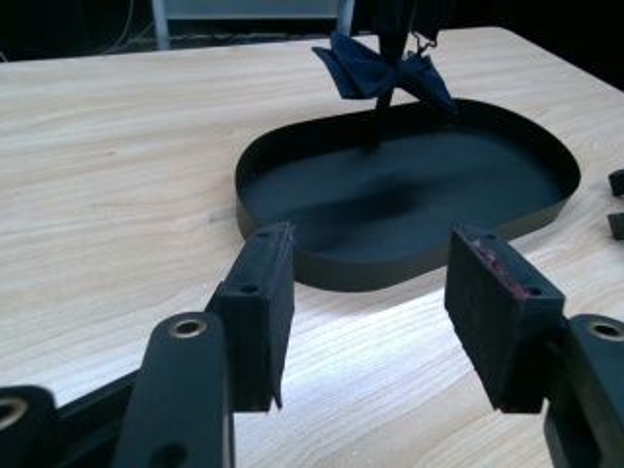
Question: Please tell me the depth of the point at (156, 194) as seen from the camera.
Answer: approx. 31.3 cm

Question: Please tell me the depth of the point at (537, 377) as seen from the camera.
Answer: approx. 7.4 cm

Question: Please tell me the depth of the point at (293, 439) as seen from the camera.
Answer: approx. 20.3 cm

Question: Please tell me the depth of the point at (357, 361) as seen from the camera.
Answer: approx. 23.5 cm

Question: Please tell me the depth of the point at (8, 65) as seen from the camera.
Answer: approx. 41.7 cm

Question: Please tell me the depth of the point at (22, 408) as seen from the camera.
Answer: approx. 5.5 cm

